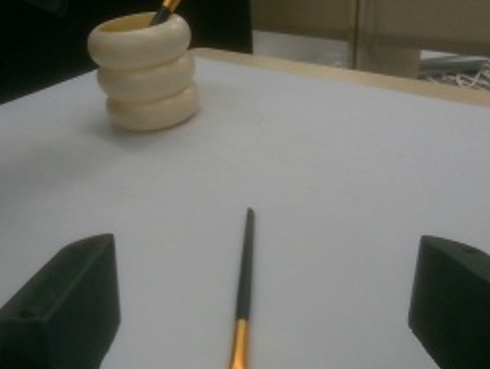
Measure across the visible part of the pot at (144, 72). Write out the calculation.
Real span ~ 9.9 cm
Edge pixels: (98, 78), (194, 66)
Span in the image = sqrt((194 - 98)**2 + (78 - 66)**2) = 97 px
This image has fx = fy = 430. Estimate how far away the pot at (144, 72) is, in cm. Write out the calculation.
Depth = focal length * real span / span in the image = 430 * 9.9 / 97 = 43.9 cm
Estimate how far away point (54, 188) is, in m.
0.39
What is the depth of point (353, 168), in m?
0.35
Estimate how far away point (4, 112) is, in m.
0.56
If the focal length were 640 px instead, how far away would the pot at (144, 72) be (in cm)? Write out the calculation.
Depth = focal length * real span / span in the image = 640 * 9.9 / 97 = 65.3 cm
